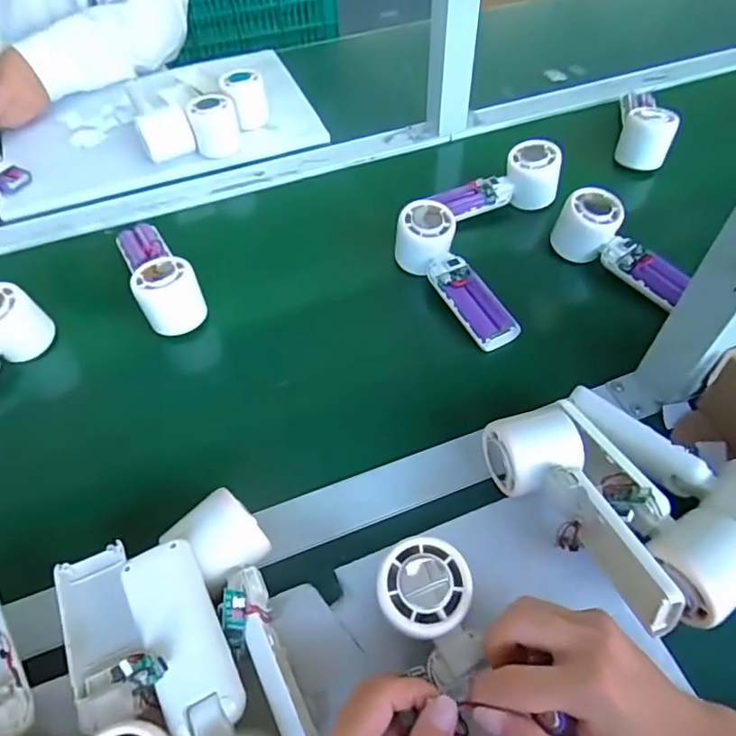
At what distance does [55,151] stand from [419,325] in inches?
21.18

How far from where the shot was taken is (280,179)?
26.69 inches

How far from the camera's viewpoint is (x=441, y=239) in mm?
535

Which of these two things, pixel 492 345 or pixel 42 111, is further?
pixel 42 111

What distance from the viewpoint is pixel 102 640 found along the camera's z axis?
1.113 ft

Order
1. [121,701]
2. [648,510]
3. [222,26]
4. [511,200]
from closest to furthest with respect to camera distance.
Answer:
[121,701] → [648,510] → [511,200] → [222,26]

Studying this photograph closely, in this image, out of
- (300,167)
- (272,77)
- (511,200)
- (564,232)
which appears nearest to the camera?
(564,232)

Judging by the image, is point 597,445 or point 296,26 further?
point 296,26

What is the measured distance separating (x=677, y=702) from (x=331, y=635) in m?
0.197

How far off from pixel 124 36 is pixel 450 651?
90.3 centimetres

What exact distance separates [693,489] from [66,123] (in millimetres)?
847

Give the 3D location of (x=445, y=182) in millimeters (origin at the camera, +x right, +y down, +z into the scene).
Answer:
(107, -258, 757)

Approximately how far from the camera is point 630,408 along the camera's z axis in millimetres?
456

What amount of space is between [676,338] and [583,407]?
3.51 inches

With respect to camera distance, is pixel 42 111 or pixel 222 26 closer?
pixel 42 111

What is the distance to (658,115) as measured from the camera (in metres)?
0.636

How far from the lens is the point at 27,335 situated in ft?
1.681

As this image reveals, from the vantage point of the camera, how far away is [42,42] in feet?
2.400

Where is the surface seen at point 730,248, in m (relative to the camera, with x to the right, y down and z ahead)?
(0.230, -0.076, 0.345)

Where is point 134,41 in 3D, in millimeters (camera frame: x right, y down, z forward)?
(-346, -484, 808)

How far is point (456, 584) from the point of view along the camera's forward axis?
321mm

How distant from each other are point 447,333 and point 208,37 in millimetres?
1240

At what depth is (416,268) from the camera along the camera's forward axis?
0.551 m
